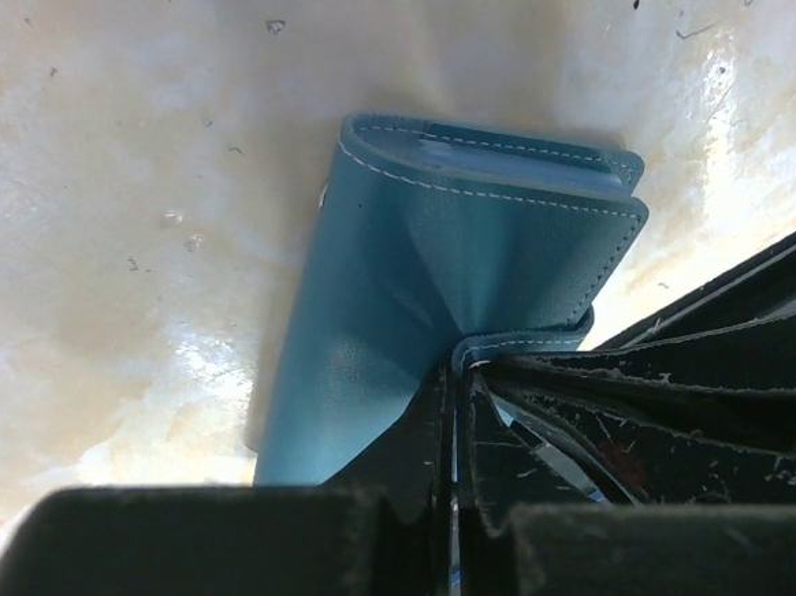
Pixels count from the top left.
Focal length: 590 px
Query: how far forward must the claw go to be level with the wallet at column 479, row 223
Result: 1.0 cm.
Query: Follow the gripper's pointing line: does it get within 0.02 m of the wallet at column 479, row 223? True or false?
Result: false
